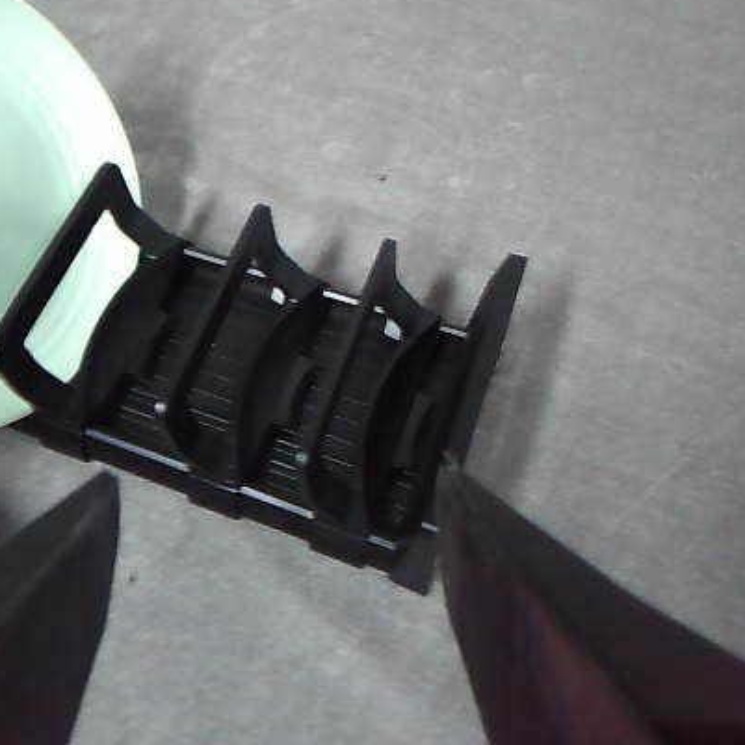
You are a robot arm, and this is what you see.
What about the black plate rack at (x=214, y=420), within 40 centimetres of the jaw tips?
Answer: yes
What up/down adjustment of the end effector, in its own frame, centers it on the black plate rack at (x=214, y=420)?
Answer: down 11.1 centimetres
